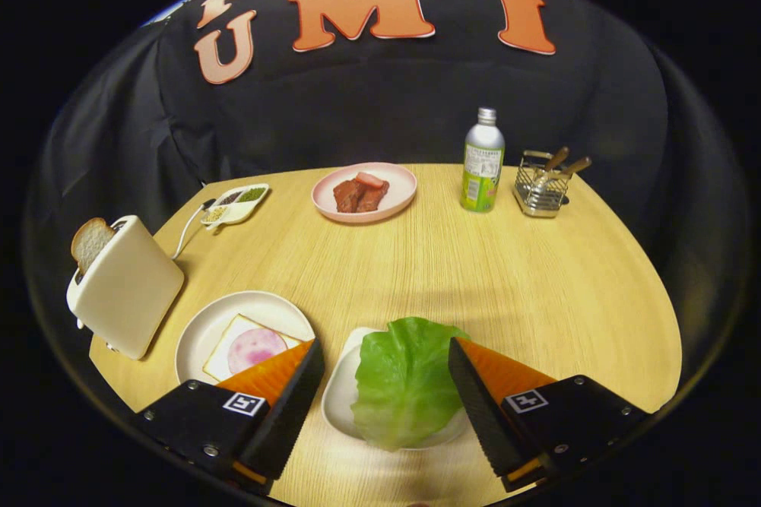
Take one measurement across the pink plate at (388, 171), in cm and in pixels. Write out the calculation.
True size ≈ 20.8 cm
Opposite edges: (313, 201), (416, 184)
Apparent size = √((416 − 313)² + (201 − 184)²) = 104 px
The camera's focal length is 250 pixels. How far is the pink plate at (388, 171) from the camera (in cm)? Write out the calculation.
Depth = focal length × true size ÷ apparent size = 250 × 20.8 ÷ 104 = 50.0 cm
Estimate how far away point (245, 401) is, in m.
0.062
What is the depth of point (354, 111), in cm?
57.2
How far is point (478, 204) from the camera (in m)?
0.395
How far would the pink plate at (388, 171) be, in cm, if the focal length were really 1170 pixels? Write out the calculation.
Depth = focal length × true size ÷ apparent size = 1170 × 20.8 ÷ 104 = 234.0 cm
